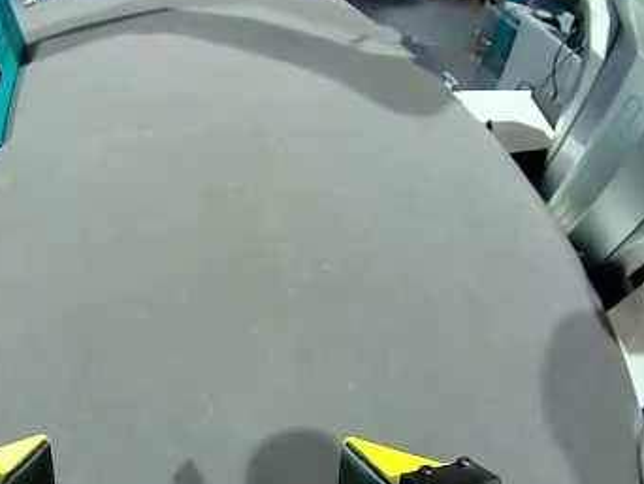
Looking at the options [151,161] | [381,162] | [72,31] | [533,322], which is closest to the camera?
[533,322]

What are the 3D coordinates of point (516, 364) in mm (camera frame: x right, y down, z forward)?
(182, 98, 317)

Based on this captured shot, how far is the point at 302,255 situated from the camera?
34.2cm

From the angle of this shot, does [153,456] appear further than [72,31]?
No

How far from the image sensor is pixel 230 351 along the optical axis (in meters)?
0.28

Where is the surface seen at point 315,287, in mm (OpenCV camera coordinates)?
(-5, 37, 326)

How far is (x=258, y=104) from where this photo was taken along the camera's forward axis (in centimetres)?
45.4

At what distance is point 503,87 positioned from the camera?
1.22 meters

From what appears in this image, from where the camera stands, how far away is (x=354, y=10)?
663 mm

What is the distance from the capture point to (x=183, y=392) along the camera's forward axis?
26.1cm

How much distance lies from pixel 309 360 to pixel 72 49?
0.62 metres

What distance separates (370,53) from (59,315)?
1.778 feet

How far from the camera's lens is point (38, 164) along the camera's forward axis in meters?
0.37

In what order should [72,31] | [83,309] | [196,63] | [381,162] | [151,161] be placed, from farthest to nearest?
1. [72,31]
2. [196,63]
3. [381,162]
4. [151,161]
5. [83,309]

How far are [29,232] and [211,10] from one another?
51.7 centimetres

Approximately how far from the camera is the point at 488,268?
1.204ft

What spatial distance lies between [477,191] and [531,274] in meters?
0.11

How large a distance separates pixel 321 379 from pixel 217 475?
0.337 ft

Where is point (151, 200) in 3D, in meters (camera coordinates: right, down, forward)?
(-0.159, -0.043, 0.354)

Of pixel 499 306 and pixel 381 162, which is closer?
pixel 499 306

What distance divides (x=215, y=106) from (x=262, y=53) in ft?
0.48

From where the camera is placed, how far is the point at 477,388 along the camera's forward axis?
0.30 metres
